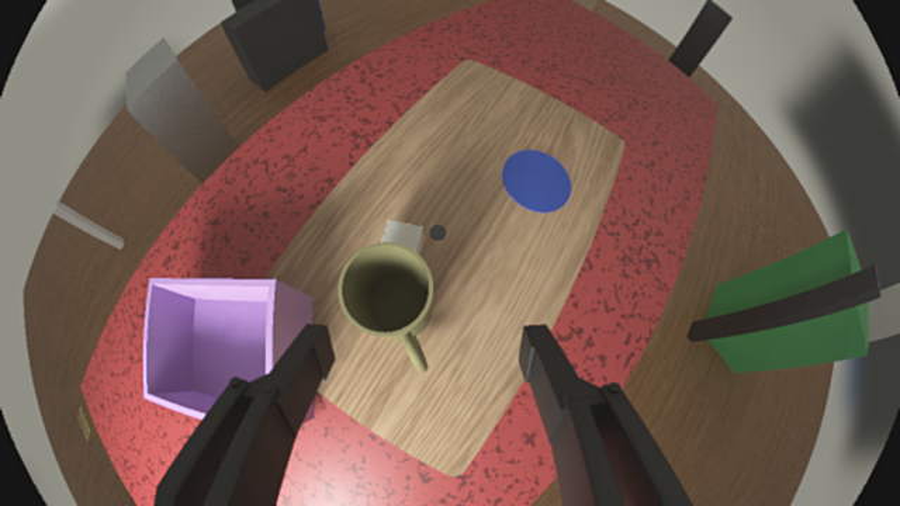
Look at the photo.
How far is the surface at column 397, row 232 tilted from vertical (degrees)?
about 90°

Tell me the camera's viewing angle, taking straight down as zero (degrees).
about 19°

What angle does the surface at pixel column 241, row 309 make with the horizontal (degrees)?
about 0°

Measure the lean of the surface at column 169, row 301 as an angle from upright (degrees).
about 0°

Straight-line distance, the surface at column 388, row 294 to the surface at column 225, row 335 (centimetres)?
about 22.9 cm

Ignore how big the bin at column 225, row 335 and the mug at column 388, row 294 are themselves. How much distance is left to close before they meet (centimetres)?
about 6.9 cm

